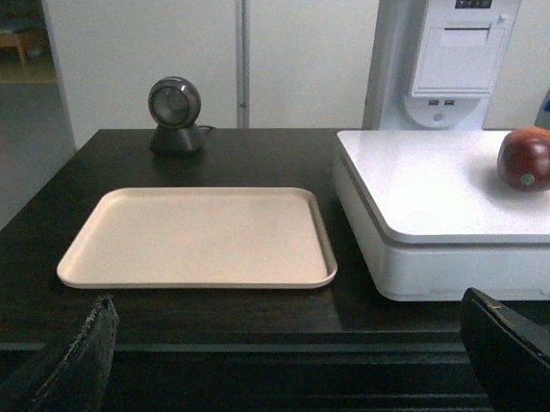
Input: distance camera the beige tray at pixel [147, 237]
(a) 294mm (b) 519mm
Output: b
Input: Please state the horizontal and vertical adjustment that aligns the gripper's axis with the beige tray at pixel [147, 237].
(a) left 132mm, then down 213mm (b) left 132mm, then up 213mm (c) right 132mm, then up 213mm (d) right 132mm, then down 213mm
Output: a
